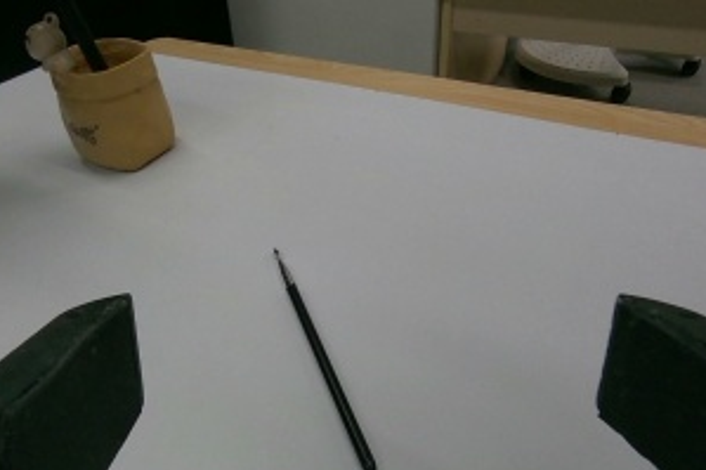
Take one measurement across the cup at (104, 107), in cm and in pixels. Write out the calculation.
True size: about 7.4 cm
Endpoints: (65, 121), (161, 88)
Apparent size = sqrt((161 - 65)^2 + (121 - 88)^2) = 102 px
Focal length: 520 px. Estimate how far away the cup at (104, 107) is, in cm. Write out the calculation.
Distance from the camera = focal length * true size / apparent size = 520 * 7.4 / 102 = 37.7 cm
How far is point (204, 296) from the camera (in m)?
0.286
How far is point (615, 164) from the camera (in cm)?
34.6
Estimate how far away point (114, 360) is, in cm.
8.3
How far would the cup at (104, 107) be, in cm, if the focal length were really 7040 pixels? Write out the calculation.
Distance from the camera = focal length * true size / apparent size = 7040 * 7.4 / 102 = 510.7 cm
